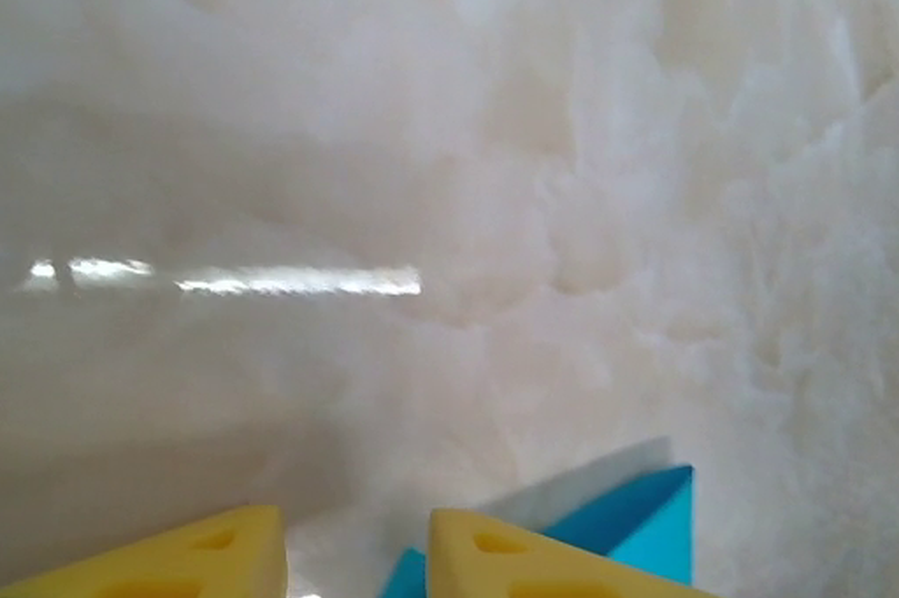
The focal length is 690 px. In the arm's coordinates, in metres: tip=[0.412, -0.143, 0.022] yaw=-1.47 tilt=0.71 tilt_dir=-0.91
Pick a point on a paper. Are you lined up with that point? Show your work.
Paper: pixel (625, 526)
Going straight down, the gripper lands at: (331, 522)
Gap right in the image ≈ 0.056 m
Gap up in the image ≈ -0.012 m
Image right, in the arm's axes = (cos(yaw), sin(yaw)) = (cos(-1.47), sin(-1.47)) = (0.101, -0.995)
Image up, in the arm's axes = (-sin(yaw), cos(yaw)) = (0.995, 0.101)
Move = gap right · image right + gap up · image up = 0.056 · (0.101, -0.995) + (-0.012) · (0.995, 0.101) = (-0.006, -0.057) m
New position = tip + move = (0.412, -0.143) + (-0.006, -0.057) = (0.406, -0.200) m
Length of the move = √((-0.006)² + (-0.057)²) = 0.057 m
Lined up (within 0.02 m)? 0.057 ≥ 0.02, so no
